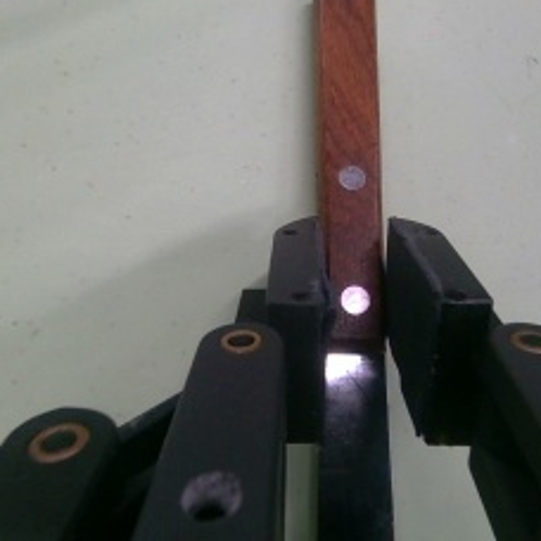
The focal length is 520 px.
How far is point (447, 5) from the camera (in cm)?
16.6
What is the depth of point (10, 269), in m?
0.093
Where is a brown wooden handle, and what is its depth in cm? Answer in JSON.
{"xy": [359, 219], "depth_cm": 9.9}
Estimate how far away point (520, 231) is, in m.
0.145
